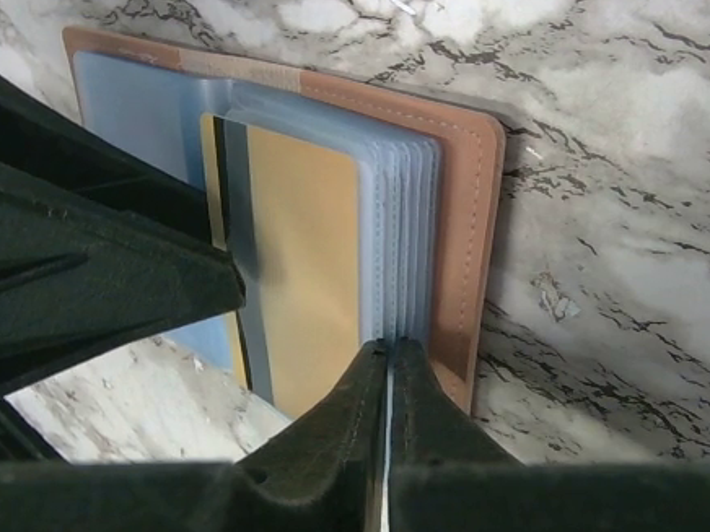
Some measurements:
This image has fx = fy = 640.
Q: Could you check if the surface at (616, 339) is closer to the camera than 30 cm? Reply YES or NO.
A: YES
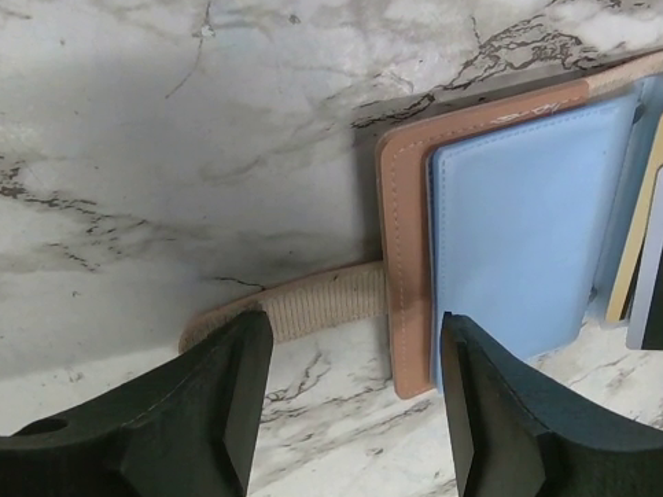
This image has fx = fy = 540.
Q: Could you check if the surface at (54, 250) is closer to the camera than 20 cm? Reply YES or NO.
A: YES
